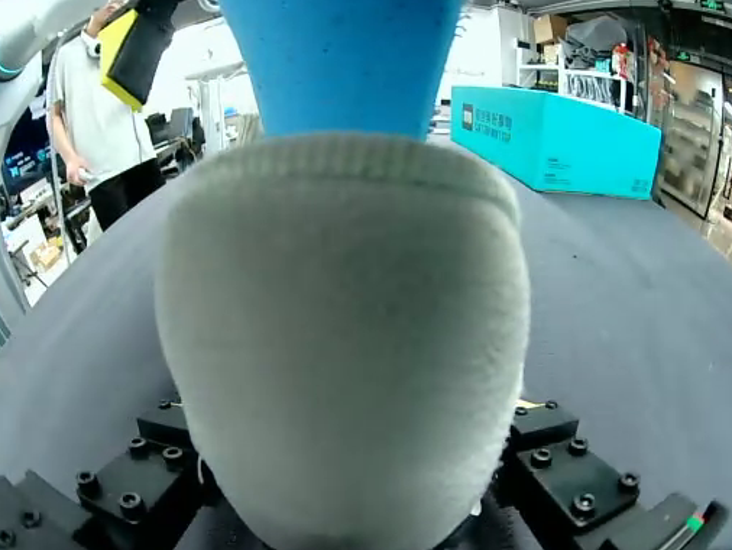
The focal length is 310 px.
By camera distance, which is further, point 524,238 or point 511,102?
point 511,102

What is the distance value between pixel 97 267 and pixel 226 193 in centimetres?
36.8

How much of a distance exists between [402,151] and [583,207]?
1.302 feet

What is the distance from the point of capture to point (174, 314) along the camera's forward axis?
0.157ft

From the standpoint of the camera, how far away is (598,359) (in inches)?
5.30

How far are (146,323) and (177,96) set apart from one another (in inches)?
156.05

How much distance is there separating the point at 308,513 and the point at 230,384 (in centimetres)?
3.3

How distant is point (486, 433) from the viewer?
5.2cm

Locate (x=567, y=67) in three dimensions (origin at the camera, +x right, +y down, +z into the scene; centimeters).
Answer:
(247.5, -253.5, 243.5)

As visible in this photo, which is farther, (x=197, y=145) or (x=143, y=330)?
(x=197, y=145)

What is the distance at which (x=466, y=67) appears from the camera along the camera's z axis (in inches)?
130.76

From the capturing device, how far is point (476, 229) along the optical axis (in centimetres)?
4.6

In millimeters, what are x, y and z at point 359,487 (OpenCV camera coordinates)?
(-1, 40, 47)

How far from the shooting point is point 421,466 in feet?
0.16

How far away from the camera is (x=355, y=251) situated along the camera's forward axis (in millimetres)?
44

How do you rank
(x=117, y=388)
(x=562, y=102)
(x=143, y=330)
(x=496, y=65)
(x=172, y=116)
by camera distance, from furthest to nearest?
(x=496, y=65) → (x=172, y=116) → (x=562, y=102) → (x=143, y=330) → (x=117, y=388)

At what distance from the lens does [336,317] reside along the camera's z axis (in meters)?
0.04

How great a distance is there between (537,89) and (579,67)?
4.051ft

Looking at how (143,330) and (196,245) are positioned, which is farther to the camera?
(143,330)

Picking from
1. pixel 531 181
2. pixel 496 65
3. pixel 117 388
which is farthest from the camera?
pixel 496 65

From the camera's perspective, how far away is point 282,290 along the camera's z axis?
0.145 feet

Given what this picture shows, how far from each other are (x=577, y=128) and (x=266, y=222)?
0.45 meters

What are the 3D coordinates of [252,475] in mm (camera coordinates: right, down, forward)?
(-23, 41, 50)
